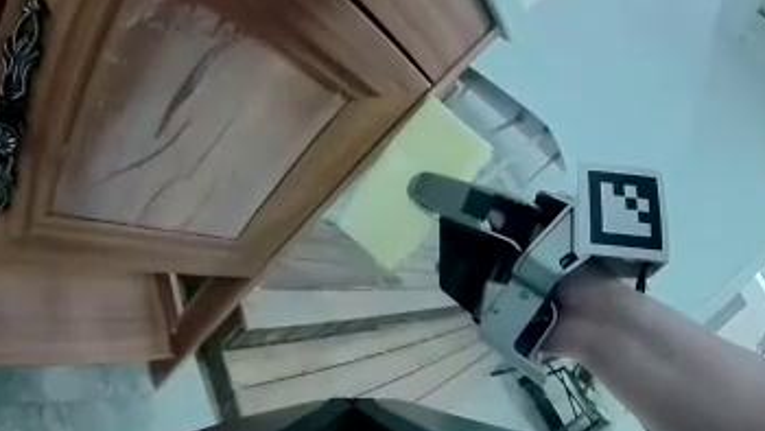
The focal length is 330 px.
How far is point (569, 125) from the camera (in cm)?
188.6
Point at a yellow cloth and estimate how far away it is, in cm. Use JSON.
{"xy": [377, 215], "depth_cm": 28.7}
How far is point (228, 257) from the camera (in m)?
0.333
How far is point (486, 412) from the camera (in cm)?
123.7
